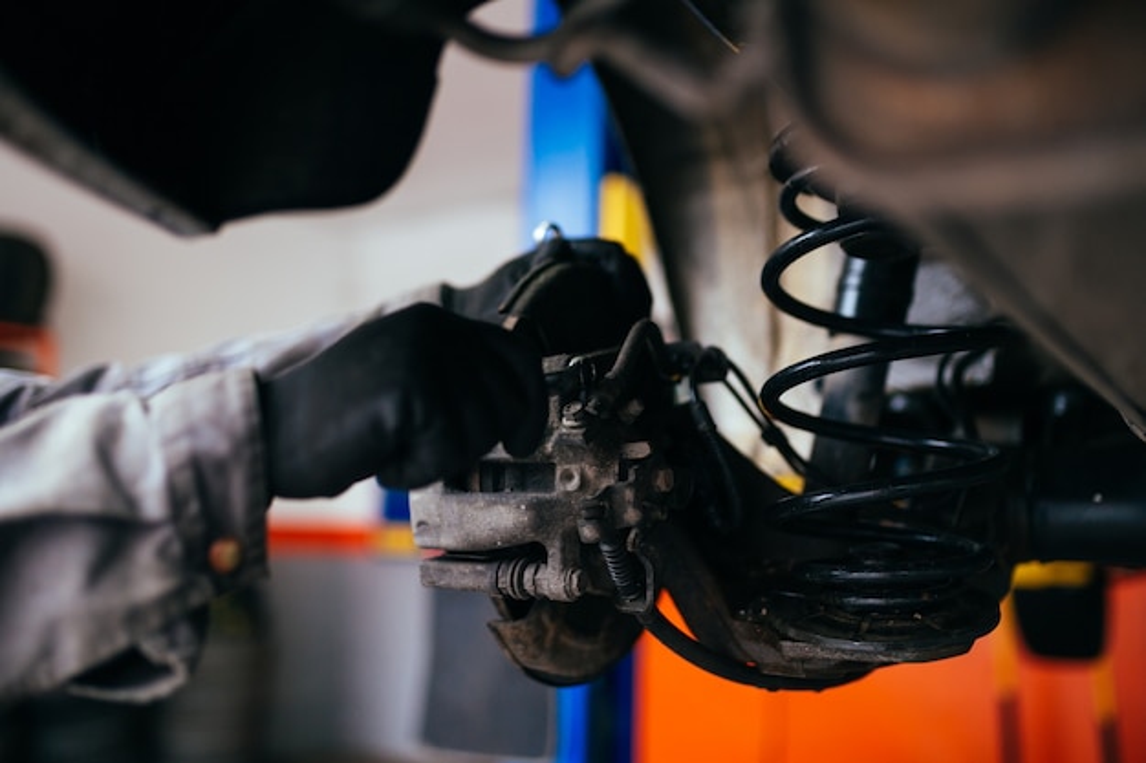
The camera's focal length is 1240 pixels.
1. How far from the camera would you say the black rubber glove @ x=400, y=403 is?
0.561 metres
